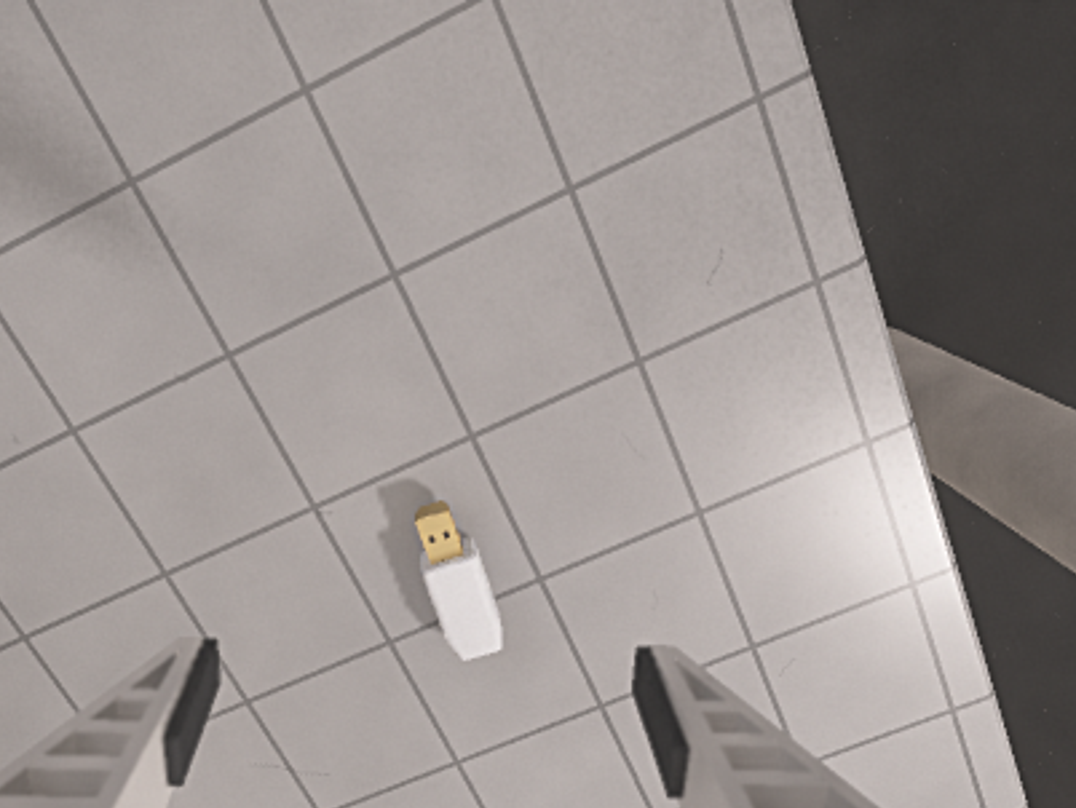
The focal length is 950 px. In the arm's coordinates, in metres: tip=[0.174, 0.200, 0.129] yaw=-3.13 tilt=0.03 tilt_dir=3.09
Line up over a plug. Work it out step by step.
Plug: at (456, 584)
Going straight down, the gripper lands at: (416, 460)
Gap right in the picture ≈ 0.010 m
Gap up in the picture ≈ -0.026 m
Picture right, in the arm's axes = (cos(yaw), sin(yaw)) = (cos(-3.13), sin(-3.13)) = (-1.000, -0.012)
Picture up, in the arm's axes = (-sin(yaw), cos(yaw)) = (0.012, -1.000)
Move = gap right · picture right + gap up · picture up = 0.010 · (-1.000, -0.012) + (-0.026) · (0.012, -1.000) = (-0.010, 0.026) m
Goal = tip + move = (0.174, 0.200) + (-0.010, 0.026) = (0.164, 0.226) m
Distance to move = √((-0.010)² + 0.026²) = 0.028 m
Lined up to begin with (within 0.02 m)? 0.028 ≥ 0.02, so no
